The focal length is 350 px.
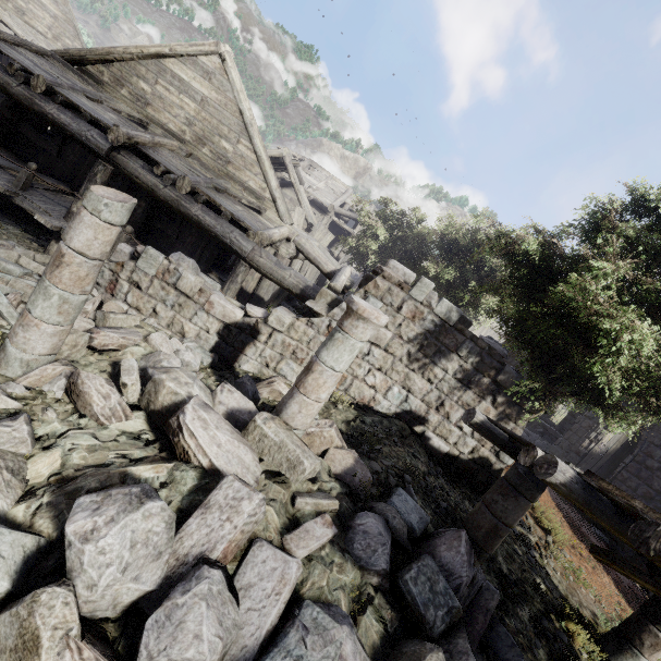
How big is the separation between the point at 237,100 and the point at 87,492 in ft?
36.6

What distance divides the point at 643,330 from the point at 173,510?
659cm

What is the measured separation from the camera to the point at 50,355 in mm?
4782

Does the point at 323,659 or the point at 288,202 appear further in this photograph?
the point at 288,202

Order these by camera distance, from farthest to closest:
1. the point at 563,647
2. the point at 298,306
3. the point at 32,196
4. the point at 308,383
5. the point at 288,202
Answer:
1. the point at 288,202
2. the point at 298,306
3. the point at 32,196
4. the point at 563,647
5. the point at 308,383

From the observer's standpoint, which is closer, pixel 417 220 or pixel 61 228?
pixel 61 228

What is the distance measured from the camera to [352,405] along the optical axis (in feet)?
23.8

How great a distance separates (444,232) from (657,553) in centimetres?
1882

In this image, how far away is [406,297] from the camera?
718cm

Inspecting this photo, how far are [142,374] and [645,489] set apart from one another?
597 inches

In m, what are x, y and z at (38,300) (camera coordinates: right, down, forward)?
(-3.63, -0.38, 4.38)

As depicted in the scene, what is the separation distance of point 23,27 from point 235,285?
23.9 m

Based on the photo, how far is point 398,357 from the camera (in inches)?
292

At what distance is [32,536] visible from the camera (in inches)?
114

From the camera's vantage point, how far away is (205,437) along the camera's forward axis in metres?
3.99

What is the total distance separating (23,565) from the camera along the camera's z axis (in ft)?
9.00

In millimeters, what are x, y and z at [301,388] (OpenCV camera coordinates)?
(-402, 791, 4750)

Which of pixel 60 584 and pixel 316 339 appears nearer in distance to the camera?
pixel 60 584

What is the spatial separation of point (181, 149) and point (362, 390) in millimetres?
9087

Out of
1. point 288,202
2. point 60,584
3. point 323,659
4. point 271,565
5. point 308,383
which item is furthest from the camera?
point 288,202

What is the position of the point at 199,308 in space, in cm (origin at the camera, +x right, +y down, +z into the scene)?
(-267, -44, 716)

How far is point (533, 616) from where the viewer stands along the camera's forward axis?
5.71m

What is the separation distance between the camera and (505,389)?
7.42 metres
